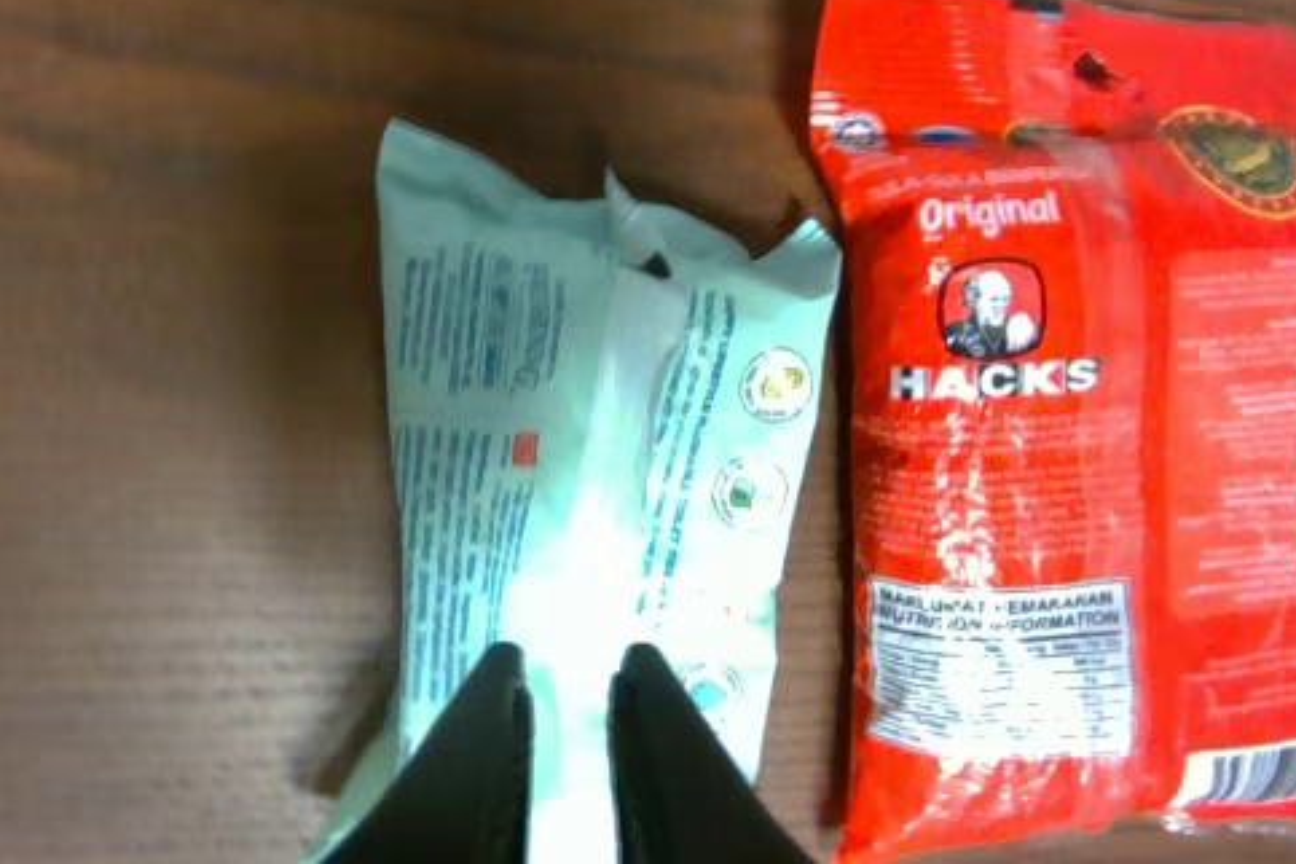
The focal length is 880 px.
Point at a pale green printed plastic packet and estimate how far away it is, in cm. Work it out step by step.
Pixel: (605, 350)
Opposite edges: (399, 488), (790, 519)
Apparent size = sqrt((790 - 399)^2 + (519 - 488)^2) = 392 px
Physical size: about 6.6 cm
Distance = focal length * physical size / apparent size = 880 * 6.6 / 392 = 14.8 cm
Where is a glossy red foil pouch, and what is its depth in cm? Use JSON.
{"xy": [1101, 167], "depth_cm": 14.7}
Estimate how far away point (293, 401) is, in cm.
15.5
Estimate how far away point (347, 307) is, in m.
0.156
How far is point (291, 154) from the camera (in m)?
0.153
